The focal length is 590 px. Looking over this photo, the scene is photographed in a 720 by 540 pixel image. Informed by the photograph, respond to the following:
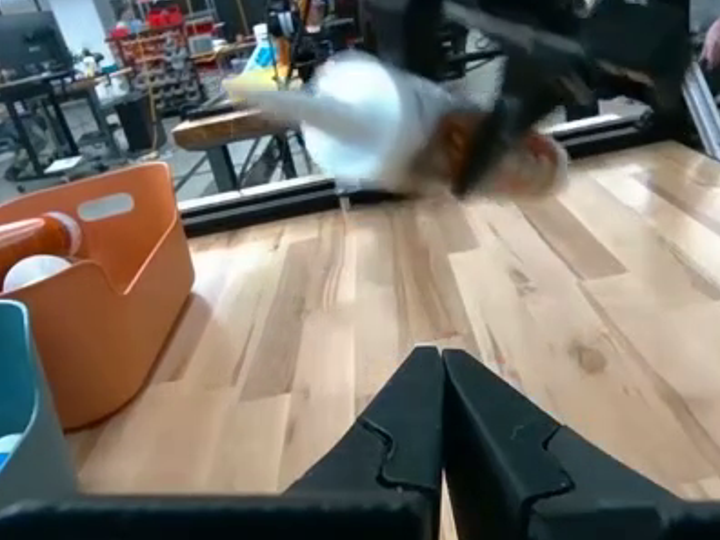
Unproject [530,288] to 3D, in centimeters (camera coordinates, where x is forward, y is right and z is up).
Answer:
(47.5, 14.0, -1.5)

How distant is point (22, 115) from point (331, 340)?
4470 mm

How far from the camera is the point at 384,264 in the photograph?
584 mm

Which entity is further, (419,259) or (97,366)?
(419,259)

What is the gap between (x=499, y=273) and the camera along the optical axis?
0.511m

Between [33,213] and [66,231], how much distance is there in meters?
0.057

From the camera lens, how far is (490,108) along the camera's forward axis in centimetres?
27.6

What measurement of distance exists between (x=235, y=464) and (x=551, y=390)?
20.0 cm

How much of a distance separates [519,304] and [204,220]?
49.2 cm

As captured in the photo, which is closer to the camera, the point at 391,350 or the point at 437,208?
the point at 391,350

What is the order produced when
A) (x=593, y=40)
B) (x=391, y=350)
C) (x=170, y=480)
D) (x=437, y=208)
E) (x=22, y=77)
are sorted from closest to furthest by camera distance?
(x=593, y=40) < (x=170, y=480) < (x=391, y=350) < (x=437, y=208) < (x=22, y=77)

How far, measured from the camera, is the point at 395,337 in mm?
456

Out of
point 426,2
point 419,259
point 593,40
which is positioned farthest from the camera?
point 419,259

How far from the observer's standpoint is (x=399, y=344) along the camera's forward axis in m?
0.443

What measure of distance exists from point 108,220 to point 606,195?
0.527 meters

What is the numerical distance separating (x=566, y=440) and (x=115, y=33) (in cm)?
476.7

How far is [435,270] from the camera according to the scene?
0.549m

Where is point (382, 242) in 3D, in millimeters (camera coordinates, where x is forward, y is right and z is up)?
(635, 26, 29)

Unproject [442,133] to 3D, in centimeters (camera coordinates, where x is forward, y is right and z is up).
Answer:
(27.0, 3.8, 6.3)

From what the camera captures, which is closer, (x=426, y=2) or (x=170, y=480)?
(x=426, y=2)

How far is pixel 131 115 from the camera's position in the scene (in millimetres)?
4036

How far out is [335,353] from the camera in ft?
1.487

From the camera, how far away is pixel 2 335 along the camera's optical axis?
0.359 m
